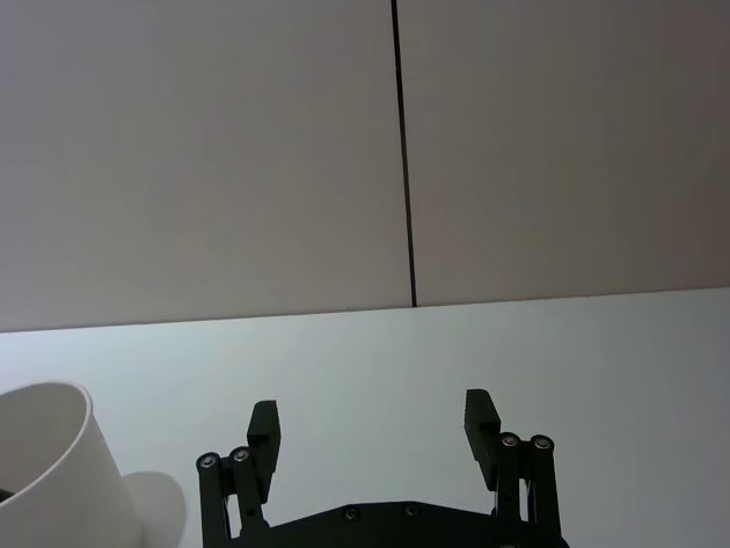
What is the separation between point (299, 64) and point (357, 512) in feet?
1.081

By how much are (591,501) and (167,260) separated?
420 mm

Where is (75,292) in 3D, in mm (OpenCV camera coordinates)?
(-317, 20, 494)

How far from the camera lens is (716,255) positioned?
1.397ft

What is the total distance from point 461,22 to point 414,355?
0.888 feet

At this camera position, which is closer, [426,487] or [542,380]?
[426,487]

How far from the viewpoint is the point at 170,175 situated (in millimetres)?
410

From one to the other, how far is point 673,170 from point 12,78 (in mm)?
553

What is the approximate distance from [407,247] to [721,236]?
0.285 meters

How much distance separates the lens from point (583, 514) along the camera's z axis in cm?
28.8

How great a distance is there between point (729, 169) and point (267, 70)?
0.387 m

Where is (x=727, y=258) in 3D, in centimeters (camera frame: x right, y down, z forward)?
(34.0, -1.4, 42.7)

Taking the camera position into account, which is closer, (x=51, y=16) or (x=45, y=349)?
(x=51, y=16)

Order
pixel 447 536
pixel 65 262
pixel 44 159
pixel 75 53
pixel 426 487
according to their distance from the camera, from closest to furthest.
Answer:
pixel 447 536 < pixel 426 487 < pixel 75 53 < pixel 44 159 < pixel 65 262

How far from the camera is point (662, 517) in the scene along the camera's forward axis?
0.932ft

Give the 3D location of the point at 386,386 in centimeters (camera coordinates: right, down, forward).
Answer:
(1.8, 9.5, 38.6)

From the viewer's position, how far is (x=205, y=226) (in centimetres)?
43.8

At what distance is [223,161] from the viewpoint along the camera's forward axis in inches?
15.76

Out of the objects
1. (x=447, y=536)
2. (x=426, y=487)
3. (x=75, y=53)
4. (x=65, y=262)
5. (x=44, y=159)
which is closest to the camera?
(x=447, y=536)

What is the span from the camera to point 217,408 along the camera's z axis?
1.249 ft

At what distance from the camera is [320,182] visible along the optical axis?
40.7cm

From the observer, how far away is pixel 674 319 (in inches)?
16.37
